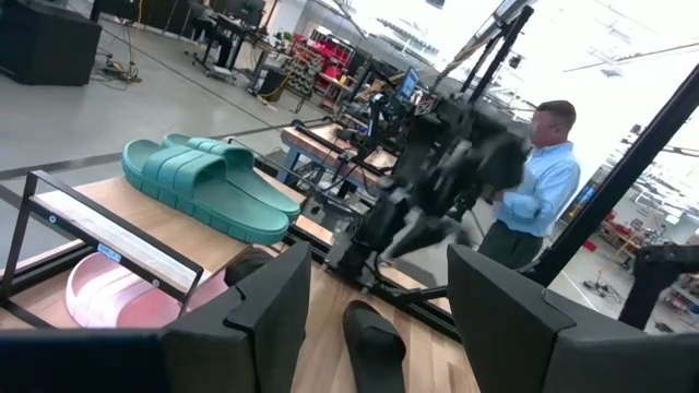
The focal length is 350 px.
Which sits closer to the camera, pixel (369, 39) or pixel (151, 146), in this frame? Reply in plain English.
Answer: Between pixel (369, 39) and pixel (151, 146), the lens is nearest to pixel (151, 146).
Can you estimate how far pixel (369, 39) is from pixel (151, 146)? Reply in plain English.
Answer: Measured in 3D, the distance from pixel (151, 146) to pixel (369, 39) is 4.69 m.
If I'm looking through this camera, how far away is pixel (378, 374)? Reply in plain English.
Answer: As far as I can tell, pixel (378, 374) is 0.58 m from the camera.
